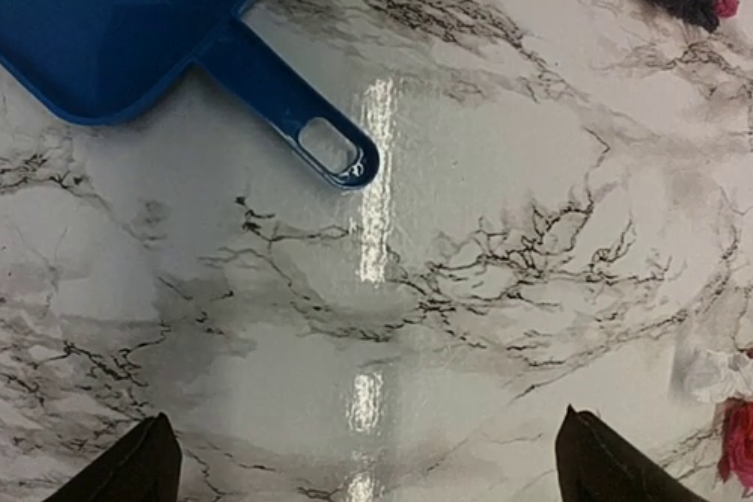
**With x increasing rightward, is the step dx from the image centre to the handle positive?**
no

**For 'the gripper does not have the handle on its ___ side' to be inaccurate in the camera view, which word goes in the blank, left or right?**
left

